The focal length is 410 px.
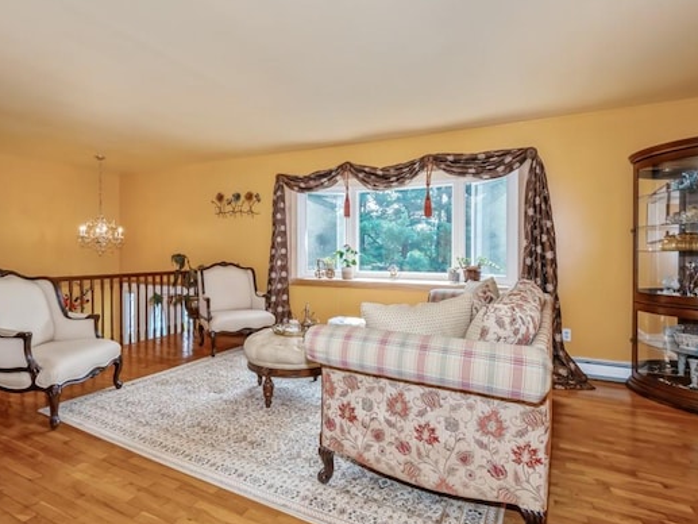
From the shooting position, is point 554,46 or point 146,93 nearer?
point 554,46

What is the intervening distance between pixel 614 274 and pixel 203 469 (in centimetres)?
384

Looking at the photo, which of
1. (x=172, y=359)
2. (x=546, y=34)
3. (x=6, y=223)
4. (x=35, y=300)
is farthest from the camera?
(x=6, y=223)

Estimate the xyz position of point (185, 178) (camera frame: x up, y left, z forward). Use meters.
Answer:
(1.31, 2.58, 6.35)

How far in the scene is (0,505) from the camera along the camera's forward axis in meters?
1.88

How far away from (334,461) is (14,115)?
427 cm

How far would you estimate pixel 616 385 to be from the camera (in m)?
3.83

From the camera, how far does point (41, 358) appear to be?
2.84m

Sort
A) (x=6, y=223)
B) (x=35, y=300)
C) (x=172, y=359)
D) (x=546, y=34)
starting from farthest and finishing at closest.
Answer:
(x=6, y=223) > (x=172, y=359) > (x=35, y=300) > (x=546, y=34)

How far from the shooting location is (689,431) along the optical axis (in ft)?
9.42

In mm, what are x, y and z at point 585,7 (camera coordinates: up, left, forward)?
(1337, -1236, 2195)

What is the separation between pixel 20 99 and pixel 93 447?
2.94 metres

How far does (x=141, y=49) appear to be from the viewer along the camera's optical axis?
2.55 m

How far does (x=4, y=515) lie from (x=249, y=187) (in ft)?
14.9

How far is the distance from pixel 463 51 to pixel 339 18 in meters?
0.90

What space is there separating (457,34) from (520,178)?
6.98 ft

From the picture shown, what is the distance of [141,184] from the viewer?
6.79m

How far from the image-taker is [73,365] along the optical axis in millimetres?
2905

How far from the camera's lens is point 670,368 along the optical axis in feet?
11.6

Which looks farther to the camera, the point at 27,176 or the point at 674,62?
the point at 27,176

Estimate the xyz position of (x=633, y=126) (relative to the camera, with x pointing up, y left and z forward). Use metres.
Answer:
(1.23, -2.57, 3.82)

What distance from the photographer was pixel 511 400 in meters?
1.65

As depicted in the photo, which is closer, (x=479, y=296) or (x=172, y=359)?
(x=479, y=296)
